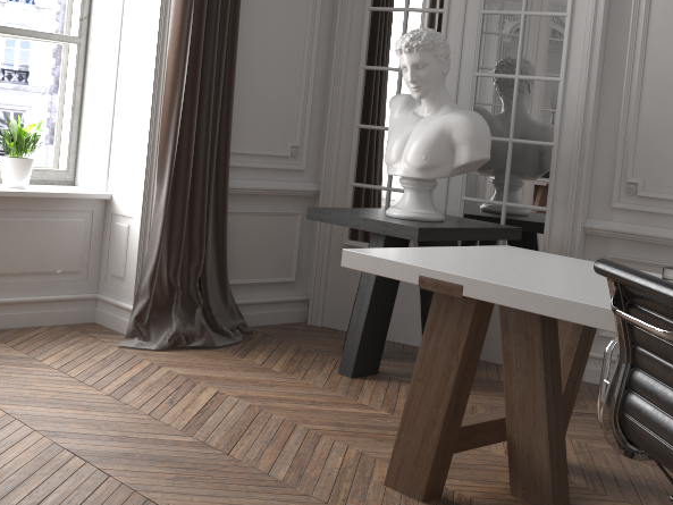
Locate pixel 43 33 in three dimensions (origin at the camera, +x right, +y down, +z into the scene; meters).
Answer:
(-1.55, -1.16, 5.31)

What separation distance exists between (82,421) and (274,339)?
1.74 m

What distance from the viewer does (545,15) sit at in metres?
5.02

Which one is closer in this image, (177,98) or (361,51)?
(177,98)

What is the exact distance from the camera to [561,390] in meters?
3.32

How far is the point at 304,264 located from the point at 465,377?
284 cm

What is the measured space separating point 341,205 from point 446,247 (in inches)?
82.4

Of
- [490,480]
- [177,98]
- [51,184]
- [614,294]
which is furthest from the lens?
[51,184]

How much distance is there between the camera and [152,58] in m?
5.04

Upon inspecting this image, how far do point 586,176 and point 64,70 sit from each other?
290cm

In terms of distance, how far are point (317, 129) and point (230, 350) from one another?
1462mm

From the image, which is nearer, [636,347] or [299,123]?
[636,347]

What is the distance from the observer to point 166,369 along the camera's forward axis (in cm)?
460

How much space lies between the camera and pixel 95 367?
14.9 ft

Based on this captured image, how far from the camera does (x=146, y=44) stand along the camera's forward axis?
16.7ft

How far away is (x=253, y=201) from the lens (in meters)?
5.59

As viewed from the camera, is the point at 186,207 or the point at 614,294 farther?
the point at 186,207

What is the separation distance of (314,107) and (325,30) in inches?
17.8

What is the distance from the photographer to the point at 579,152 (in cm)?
496

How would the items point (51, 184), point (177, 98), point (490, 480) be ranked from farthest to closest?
point (51, 184), point (177, 98), point (490, 480)

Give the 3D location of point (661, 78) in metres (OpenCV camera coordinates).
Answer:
(1.59, -0.85, 4.80)

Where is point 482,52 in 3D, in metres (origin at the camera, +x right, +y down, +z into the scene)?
(0.78, -1.06, 5.22)

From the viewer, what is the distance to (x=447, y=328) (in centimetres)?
315
